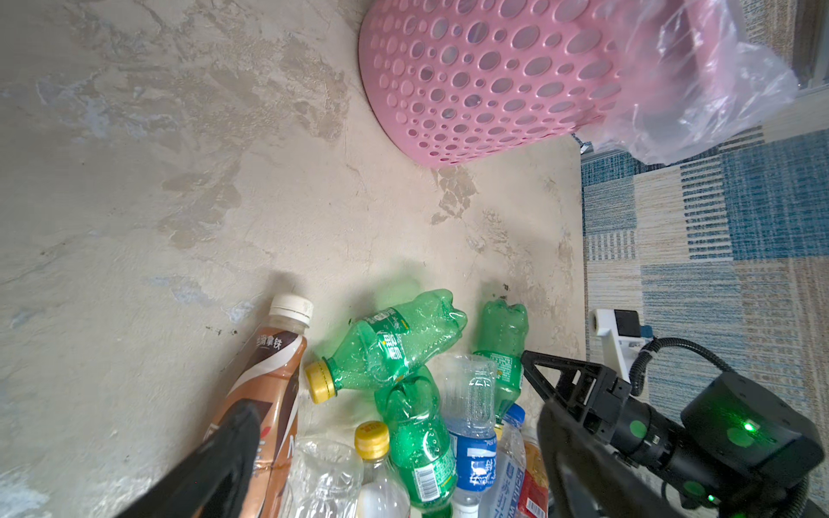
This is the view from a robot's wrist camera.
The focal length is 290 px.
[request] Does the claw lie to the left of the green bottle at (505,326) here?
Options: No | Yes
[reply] Yes
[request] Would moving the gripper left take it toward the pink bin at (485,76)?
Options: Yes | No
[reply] No
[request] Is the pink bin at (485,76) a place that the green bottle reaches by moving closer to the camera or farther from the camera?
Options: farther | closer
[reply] closer
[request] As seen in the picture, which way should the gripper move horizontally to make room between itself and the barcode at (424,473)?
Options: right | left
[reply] left
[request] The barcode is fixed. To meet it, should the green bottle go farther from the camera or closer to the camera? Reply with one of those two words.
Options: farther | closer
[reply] closer
